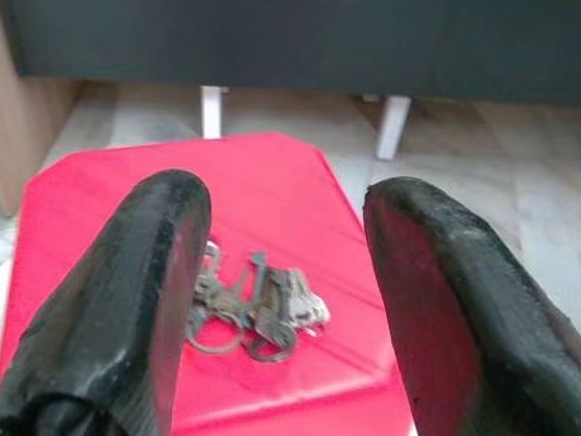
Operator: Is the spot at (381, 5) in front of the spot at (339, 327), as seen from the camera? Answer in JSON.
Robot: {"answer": false}
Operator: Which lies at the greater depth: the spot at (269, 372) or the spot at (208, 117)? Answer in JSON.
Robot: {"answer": "spot at (208, 117)"}
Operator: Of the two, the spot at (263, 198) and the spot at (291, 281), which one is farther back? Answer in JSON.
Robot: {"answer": "spot at (263, 198)"}
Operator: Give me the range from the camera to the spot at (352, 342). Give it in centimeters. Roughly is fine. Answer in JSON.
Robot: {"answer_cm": 33}
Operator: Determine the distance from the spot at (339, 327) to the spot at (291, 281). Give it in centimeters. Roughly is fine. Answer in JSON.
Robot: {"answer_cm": 4}
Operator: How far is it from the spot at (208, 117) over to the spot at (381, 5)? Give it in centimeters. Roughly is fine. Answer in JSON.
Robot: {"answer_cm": 42}
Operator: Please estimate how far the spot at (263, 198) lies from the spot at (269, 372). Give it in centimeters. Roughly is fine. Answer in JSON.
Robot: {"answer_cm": 15}
